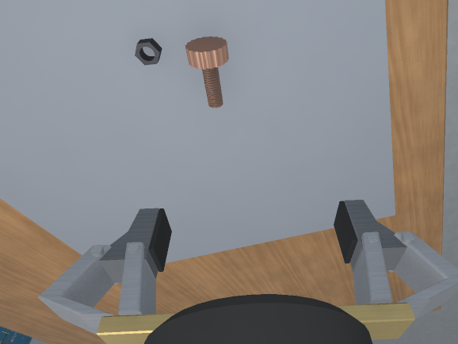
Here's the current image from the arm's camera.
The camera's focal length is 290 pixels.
**i need the depth for the nut located at (145, 57)
Give it in inches. Return JSON.**
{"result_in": 8.5}

**So if I just push forward from here, do I pass within 2 inches of the nut located at (145, 57)? Return JSON.**
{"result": false}

**how far left-right is the bolt located at (209, 58) relative to the hand
Give it in inches. Return JSON. Use signs: + is left.**
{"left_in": 1.0}

**From where this photo was taken, how far away is the bolt located at (209, 58), in inches? Return JSON.**
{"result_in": 7.6}

**Is the surface at (95, 47) on the gripper's right or left side? Return JSON.**
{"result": "left"}

**Report the distance the surface at (95, 47) lies ahead of the fingertips along the gripper's heading. Give it in inches. Return JSON.**
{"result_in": 5.0}

